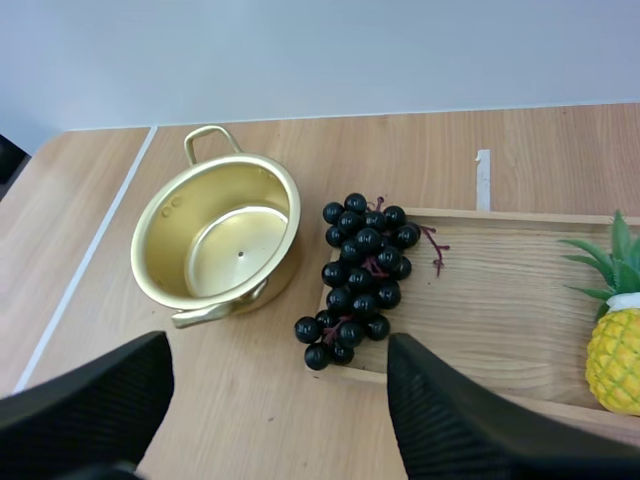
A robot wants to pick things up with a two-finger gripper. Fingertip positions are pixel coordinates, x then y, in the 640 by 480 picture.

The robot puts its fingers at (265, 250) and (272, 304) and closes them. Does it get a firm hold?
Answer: No

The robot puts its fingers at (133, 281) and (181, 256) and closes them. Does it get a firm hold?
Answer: Yes

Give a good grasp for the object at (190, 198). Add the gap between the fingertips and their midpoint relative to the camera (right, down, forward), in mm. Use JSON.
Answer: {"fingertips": [[154, 332], [201, 280]], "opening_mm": 60, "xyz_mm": [-130, 56, 346]}

